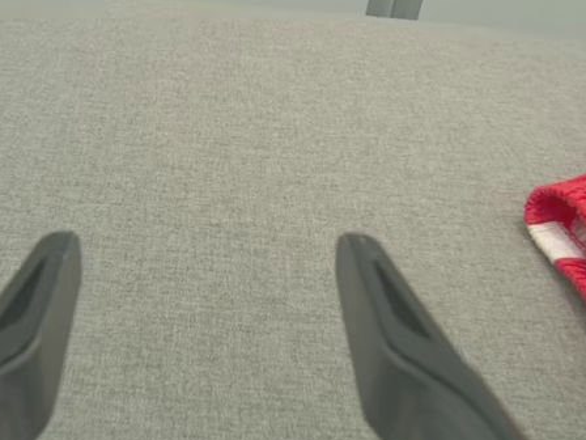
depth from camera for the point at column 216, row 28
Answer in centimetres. 42.4 cm.
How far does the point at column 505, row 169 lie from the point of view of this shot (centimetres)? 32.2 cm.
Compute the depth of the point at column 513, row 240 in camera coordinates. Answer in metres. 0.280 m.
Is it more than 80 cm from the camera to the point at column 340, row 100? No.
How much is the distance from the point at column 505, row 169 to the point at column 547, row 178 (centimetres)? 1.9 cm.
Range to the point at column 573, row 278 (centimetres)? 25.6 cm.
